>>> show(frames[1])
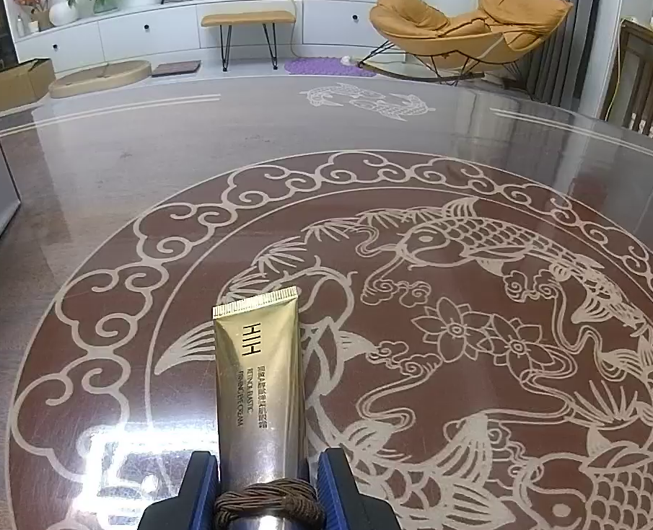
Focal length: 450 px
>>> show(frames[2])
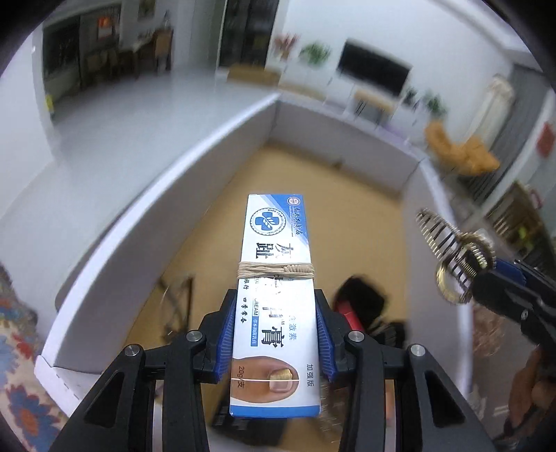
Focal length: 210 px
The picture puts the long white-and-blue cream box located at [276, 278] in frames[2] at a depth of 10.7 centimetres.
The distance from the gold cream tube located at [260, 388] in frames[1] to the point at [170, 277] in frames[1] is 8.8 centimetres.
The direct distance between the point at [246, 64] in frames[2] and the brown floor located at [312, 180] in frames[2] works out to 329.6 centimetres.
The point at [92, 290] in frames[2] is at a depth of 11.4 centimetres.
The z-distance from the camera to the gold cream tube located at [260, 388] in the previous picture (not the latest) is 12.3 centimetres.
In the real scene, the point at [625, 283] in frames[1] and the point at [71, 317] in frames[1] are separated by 28.9 centimetres, point to point.
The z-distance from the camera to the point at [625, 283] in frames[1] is 21.7 centimetres.
